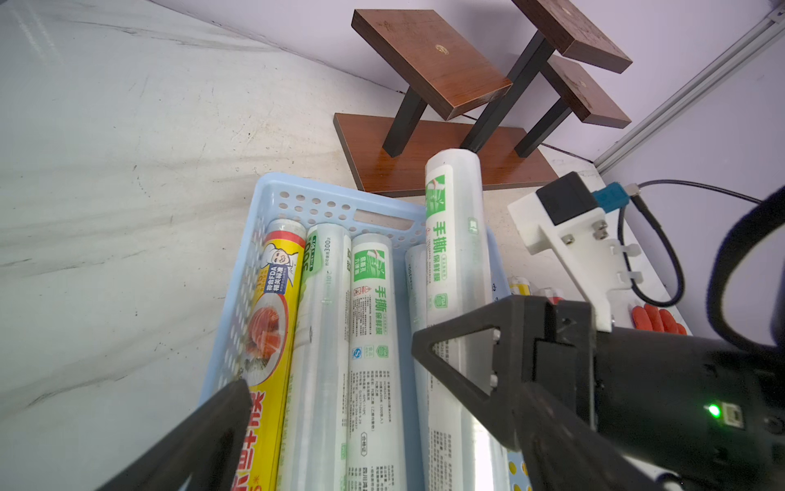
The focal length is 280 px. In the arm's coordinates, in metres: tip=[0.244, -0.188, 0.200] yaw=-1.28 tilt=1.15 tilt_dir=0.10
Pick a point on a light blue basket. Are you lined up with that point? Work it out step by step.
Light blue basket: at (309, 201)
Going straight down, the gripper lands at: (314, 430)
Offset right in the image ≈ -0.036 m
Offset up in the image ≈ 0.173 m
Image right, in the arm's axes = (cos(yaw), sin(yaw)) = (cos(-1.28), sin(-1.28)) = (0.287, -0.958)
Image up, in the arm's axes = (-sin(yaw), cos(yaw)) = (0.958, 0.287)
Move = offset right × image right + offset up × image up = -0.036 × (0.287, -0.958) + 0.173 × (0.958, 0.287) = (0.155, 0.084) m
New position = tip + move = (0.244, -0.188) + (0.155, 0.084) = (0.399, -0.104) m
Distance to move = √(0.155² + 0.084²) = 0.176 m
Lined up (within 0.02 m)? 0.176 ≥ 0.02, so no
